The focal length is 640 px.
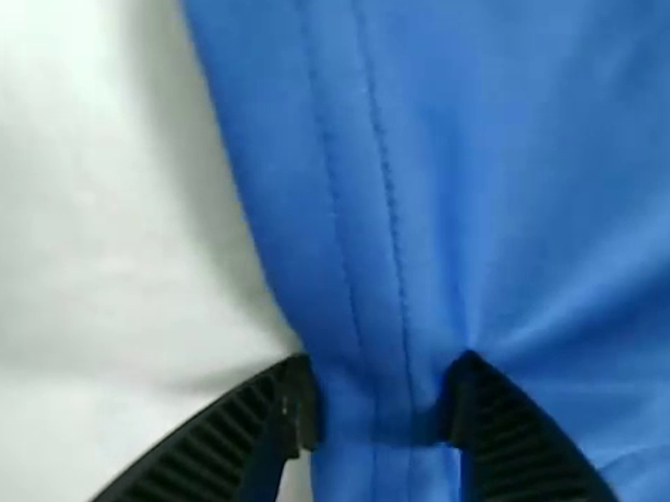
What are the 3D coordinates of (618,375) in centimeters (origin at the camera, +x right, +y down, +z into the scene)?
(5.6, 2.5, 12.5)

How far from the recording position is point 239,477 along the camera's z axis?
0.311 ft

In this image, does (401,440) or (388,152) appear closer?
(388,152)

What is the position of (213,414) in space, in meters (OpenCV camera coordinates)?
(-0.020, 0.028, 0.107)

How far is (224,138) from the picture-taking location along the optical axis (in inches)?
3.76

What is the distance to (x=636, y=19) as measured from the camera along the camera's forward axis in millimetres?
96

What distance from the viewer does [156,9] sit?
0.089 meters

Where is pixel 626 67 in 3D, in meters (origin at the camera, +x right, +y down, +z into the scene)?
(0.044, -0.028, 0.099)

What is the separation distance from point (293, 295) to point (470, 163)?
37mm

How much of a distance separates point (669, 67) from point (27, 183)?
0.099m

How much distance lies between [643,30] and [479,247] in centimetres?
4.1

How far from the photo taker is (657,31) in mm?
97

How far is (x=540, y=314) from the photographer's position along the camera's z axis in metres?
0.119

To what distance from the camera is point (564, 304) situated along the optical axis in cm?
11.8

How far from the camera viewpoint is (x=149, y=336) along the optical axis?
0.380 feet

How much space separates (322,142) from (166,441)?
52mm

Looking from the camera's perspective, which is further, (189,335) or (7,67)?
(189,335)

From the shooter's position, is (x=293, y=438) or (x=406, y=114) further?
(x=293, y=438)

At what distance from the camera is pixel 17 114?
9.5 centimetres

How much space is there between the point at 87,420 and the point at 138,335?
23 millimetres

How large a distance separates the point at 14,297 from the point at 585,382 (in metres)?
0.107
